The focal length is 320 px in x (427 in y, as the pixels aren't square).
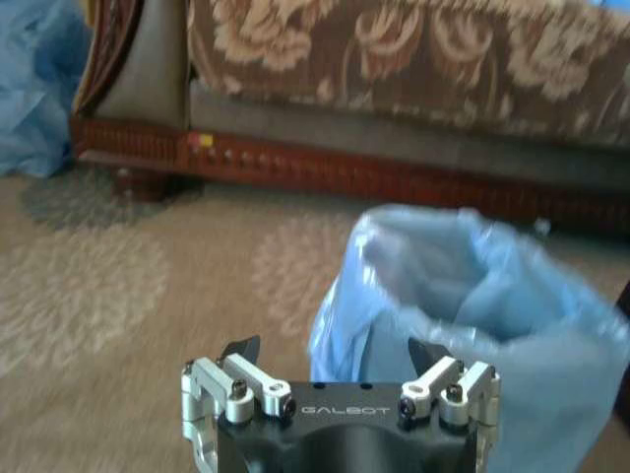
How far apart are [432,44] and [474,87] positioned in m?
0.12

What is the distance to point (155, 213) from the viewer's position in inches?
31.90

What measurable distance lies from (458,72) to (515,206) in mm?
380

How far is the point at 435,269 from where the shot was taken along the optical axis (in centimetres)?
31.5

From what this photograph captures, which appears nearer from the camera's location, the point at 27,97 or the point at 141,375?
the point at 141,375

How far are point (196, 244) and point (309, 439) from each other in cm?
68.8

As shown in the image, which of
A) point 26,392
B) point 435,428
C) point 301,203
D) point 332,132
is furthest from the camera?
point 301,203

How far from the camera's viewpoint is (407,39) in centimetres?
64.4

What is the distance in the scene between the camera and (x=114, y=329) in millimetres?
542

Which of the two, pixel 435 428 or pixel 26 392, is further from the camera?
pixel 26 392

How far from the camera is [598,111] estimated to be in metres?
0.71

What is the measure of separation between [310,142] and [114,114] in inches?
17.98

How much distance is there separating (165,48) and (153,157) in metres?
0.19

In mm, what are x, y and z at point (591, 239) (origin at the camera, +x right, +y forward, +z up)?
(890, 1043, -1)

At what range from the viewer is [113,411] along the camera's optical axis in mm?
446

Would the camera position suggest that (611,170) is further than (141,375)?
Yes

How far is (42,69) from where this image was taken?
0.86 meters

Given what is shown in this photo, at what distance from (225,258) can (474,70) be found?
24.21 inches

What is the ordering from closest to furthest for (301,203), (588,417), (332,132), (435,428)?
(435,428) → (588,417) → (332,132) → (301,203)

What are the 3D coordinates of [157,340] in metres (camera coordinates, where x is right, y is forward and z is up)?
(-0.273, 0.539, -0.128)

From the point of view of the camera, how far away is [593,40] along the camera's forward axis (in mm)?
678

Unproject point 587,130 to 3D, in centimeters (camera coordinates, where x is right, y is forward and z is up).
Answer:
(60.7, 72.2, 18.5)

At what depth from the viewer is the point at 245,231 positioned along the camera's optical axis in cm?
81.2
